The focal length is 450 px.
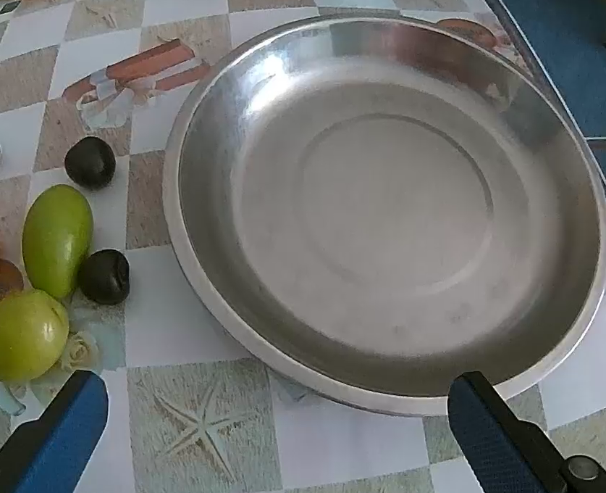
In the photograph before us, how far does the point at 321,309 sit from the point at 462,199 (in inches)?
4.10

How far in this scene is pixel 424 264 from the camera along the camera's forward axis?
0.729ft

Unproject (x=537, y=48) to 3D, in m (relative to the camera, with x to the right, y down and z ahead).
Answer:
(0.198, -0.164, 0.308)

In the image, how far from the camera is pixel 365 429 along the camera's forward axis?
186 mm

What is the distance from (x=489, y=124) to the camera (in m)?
0.26

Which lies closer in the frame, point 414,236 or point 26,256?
point 26,256

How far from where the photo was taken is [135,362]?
0.635ft

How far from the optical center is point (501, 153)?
0.25 metres

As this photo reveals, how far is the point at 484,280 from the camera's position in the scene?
0.718 ft

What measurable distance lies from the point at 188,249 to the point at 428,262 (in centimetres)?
12.0

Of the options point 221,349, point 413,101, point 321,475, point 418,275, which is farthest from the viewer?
point 413,101

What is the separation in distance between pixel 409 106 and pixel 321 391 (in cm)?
18.7

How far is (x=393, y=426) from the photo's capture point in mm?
187

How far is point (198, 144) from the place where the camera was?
8.58 inches

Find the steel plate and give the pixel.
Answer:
(397, 201)

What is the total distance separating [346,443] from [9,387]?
6.67 inches

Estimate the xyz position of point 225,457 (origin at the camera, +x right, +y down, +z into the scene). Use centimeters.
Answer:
(-3.3, 9.3, 17.8)

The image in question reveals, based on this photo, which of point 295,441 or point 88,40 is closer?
point 295,441
